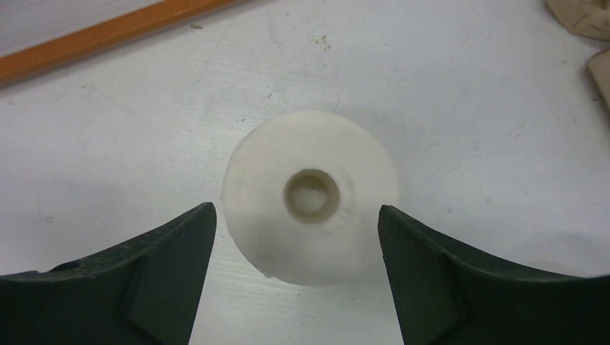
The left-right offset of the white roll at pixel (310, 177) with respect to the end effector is 0.3 inches right.
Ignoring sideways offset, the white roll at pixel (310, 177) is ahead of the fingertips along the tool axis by 1.7 inches.
